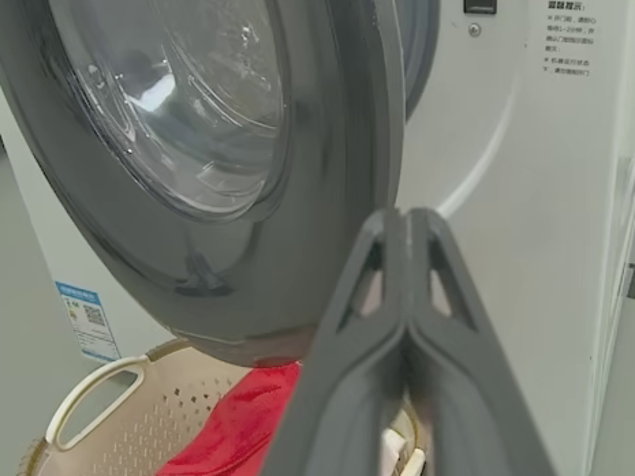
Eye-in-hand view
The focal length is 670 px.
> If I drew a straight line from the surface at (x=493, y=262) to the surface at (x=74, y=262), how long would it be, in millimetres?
Approximately 474 mm
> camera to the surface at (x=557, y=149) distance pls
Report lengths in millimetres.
Approximately 417 mm
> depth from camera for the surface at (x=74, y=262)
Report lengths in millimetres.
Approximately 755 mm
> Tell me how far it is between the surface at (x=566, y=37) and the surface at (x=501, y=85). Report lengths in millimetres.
Approximately 58 mm
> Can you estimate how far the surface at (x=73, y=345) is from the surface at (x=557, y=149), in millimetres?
Approximately 717 mm
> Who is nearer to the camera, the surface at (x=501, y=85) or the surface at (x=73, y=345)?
The surface at (x=501, y=85)
